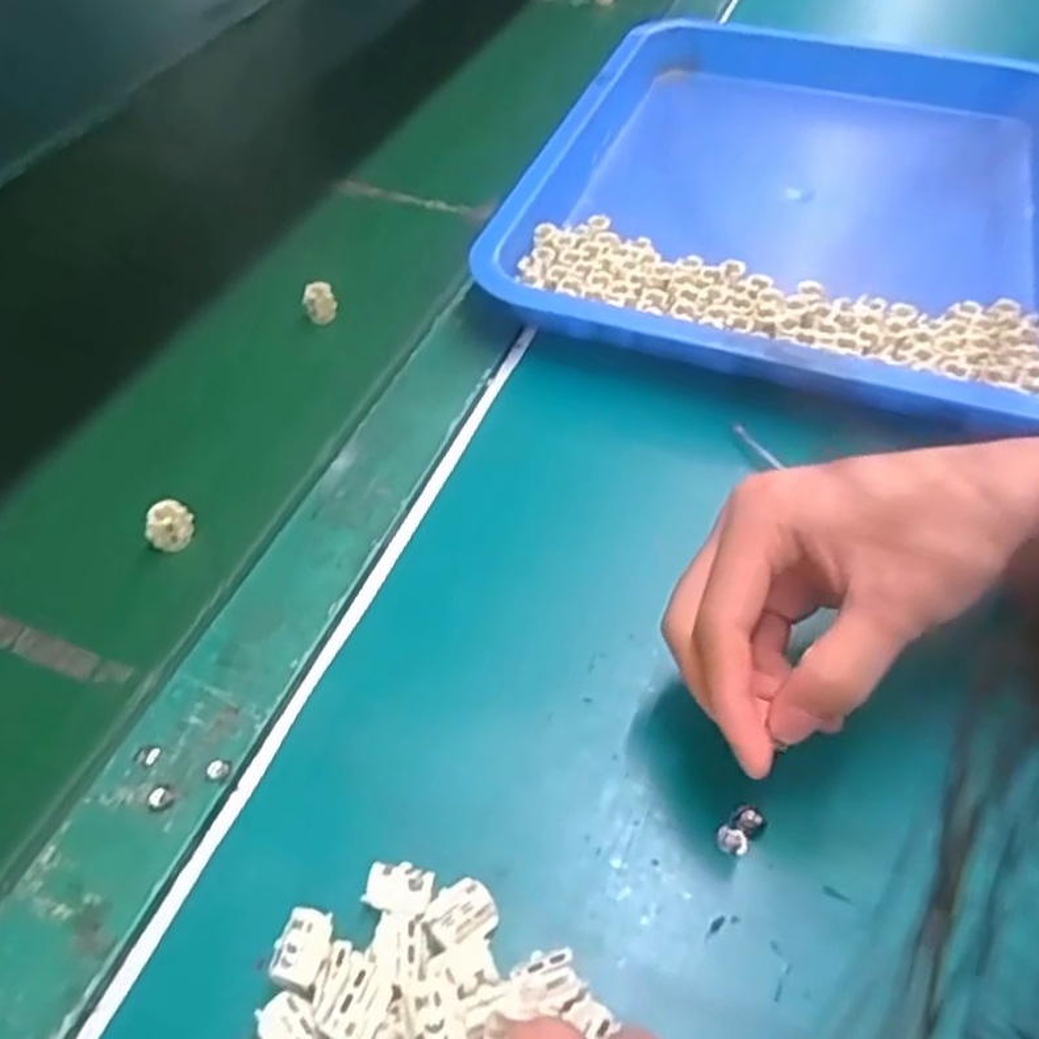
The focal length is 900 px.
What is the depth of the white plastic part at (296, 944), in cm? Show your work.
Edges: (320, 910), (282, 986)
Actual size ~ 2.8 cm
Apparent size = sqrt((320 - 282)**2 + (986 - 910)**2) = 85 px
Depth = focal length * actual size / apparent size = 900 * 2.8 / 85 = 29.6 cm
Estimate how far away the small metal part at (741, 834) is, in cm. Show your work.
Edges: (756, 808), (723, 852)
Actual size ~ 2.0 cm
Apparent size = sqrt((756 - 723)**2 + (852 - 808)**2) = 55 px
Depth = focal length * actual size / apparent size = 900 * 2.0 / 55 = 32.7 cm
